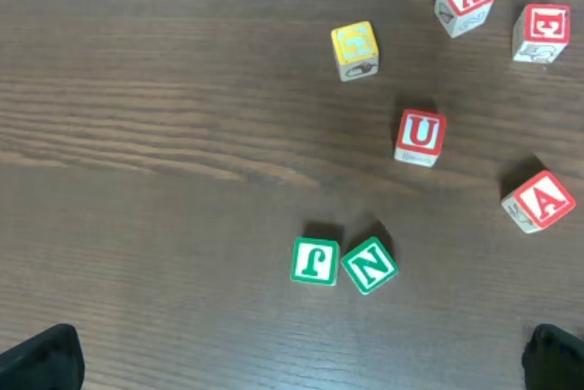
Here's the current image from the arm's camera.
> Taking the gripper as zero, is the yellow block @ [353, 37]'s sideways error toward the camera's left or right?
right
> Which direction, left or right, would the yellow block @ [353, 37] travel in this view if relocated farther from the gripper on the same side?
right
